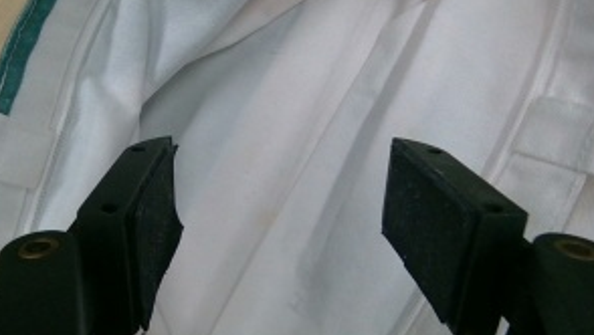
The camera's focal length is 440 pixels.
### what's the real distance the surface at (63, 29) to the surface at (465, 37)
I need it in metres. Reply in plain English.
From the surface at (63, 29) to the surface at (465, 37) it is 0.167 metres.

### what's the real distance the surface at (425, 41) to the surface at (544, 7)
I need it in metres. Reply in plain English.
From the surface at (425, 41) to the surface at (544, 7) it is 0.047 metres.

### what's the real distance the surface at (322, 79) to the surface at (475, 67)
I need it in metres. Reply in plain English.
From the surface at (322, 79) to the surface at (475, 67) it is 0.070 metres.

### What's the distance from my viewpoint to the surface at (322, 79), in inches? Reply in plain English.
The surface at (322, 79) sits 8.8 inches from the camera.

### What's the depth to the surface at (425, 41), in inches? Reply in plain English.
The z-distance from the camera to the surface at (425, 41) is 7.7 inches.

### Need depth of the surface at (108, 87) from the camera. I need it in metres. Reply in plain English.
The distance between the lens and the surface at (108, 87) is 0.183 metres.

